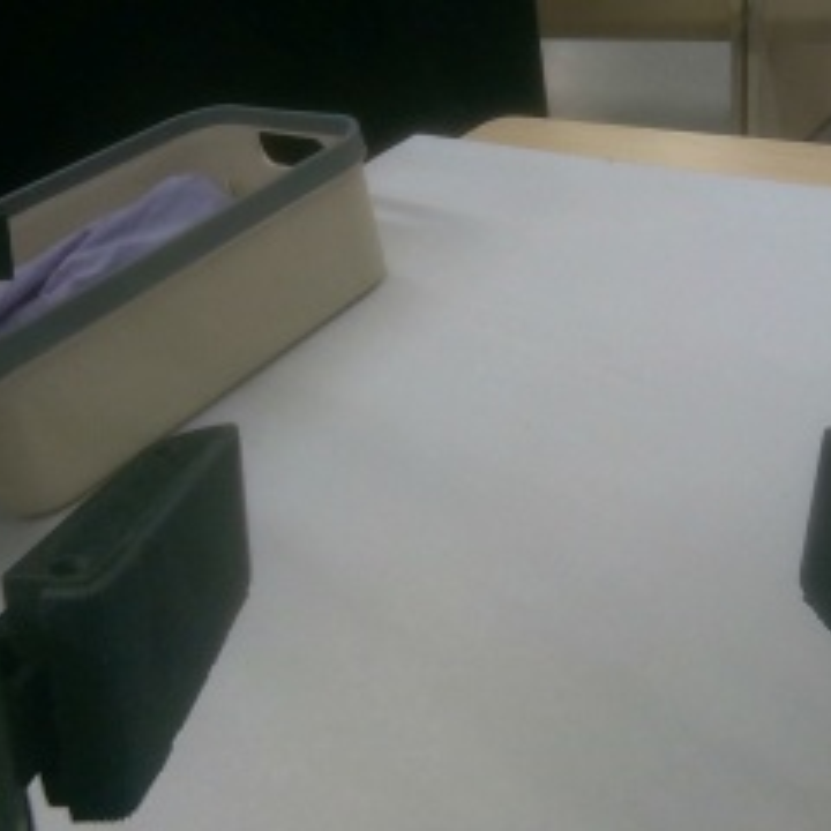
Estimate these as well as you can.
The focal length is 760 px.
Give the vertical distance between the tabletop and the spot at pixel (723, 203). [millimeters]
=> 0mm
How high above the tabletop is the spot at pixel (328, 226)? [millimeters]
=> 52mm
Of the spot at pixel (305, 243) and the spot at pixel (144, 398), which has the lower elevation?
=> the spot at pixel (144, 398)
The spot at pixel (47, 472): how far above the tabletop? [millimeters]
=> 24mm
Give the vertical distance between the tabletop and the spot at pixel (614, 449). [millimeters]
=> 0mm
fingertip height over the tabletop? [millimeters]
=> 137mm
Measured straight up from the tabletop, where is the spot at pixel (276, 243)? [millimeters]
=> 60mm
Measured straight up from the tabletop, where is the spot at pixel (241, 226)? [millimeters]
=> 78mm
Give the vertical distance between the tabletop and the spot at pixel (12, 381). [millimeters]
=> 71mm
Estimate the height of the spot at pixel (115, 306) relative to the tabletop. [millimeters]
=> 76mm
